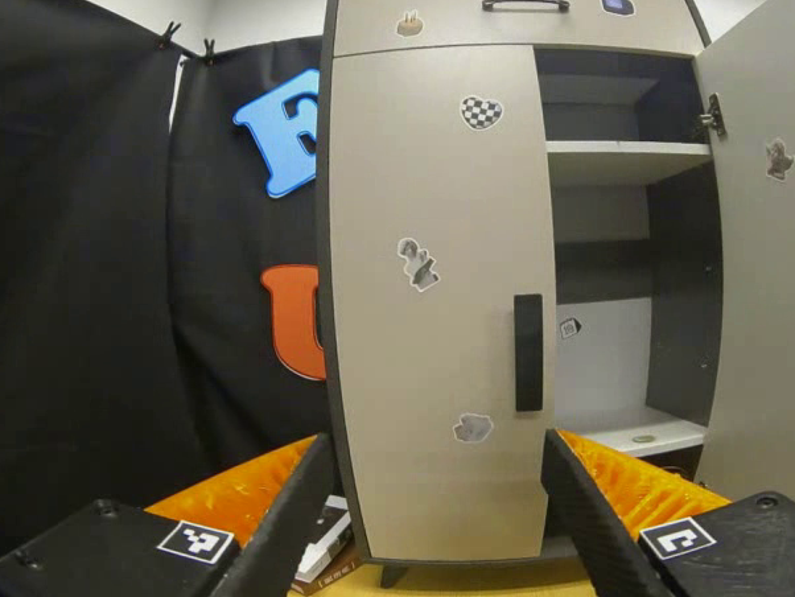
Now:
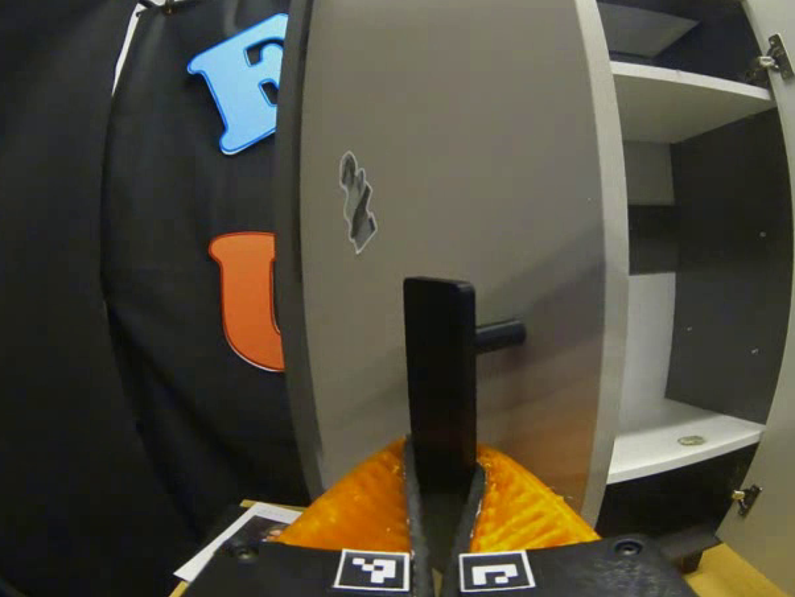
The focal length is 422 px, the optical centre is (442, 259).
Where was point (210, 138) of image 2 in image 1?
[258, 183]
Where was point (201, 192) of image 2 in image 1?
[252, 229]
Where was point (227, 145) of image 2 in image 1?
[273, 190]
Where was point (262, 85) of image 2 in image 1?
[300, 136]
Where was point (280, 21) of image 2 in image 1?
[312, 77]
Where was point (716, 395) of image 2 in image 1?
[679, 403]
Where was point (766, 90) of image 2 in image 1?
[705, 145]
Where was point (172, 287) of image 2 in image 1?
[230, 309]
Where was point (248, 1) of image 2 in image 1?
[282, 55]
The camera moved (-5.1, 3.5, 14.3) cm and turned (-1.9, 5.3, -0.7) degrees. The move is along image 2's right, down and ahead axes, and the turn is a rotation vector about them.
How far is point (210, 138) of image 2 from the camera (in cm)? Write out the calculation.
Same point in image 1: (258, 183)
Lens distortion: too large to triangulate
Estimated depth ≈ 70.2 cm
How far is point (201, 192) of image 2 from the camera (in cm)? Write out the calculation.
Same point in image 1: (252, 229)
Lens distortion: too large to triangulate
Estimated depth ≈ 69.8 cm
